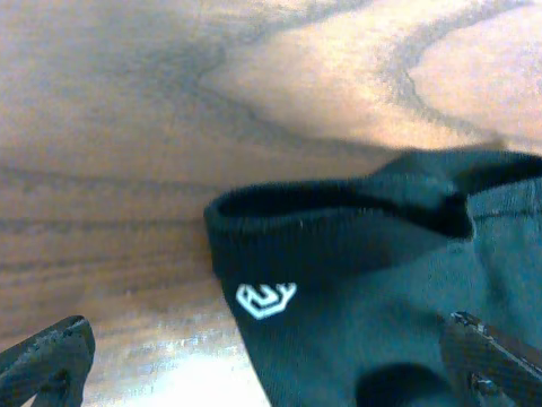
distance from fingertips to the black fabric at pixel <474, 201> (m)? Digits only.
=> 0.109
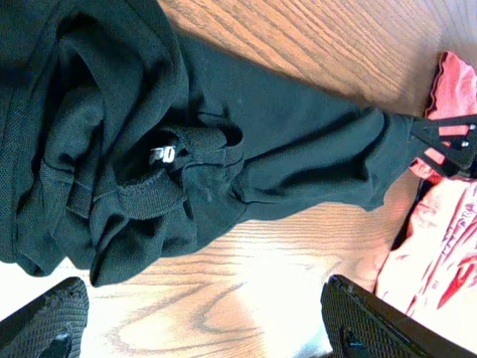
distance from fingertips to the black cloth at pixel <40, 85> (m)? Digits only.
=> 0.140
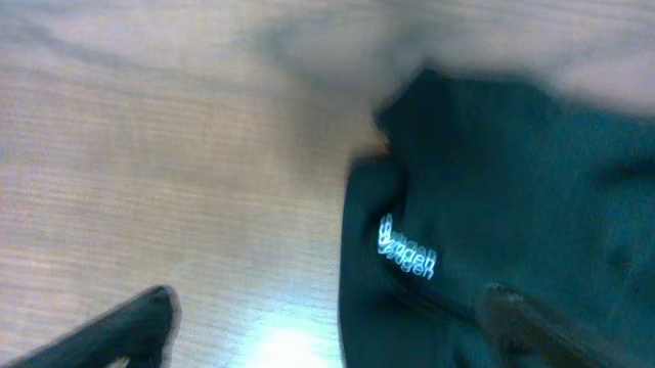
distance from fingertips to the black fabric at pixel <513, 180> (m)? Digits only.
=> 0.187
